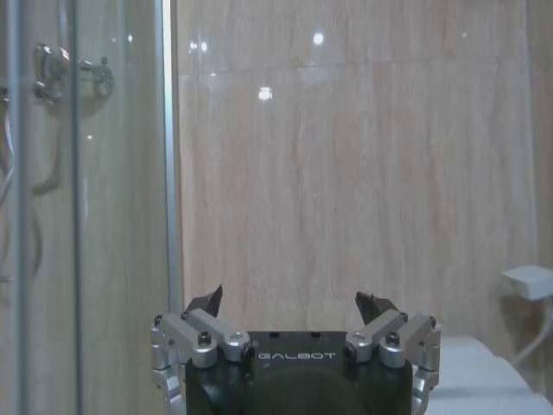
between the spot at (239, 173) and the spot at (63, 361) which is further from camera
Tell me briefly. Farther: the spot at (239, 173)
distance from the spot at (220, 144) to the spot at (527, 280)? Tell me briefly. Straight line: 84.1 cm.
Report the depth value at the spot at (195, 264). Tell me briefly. About 80.8 cm from the camera.
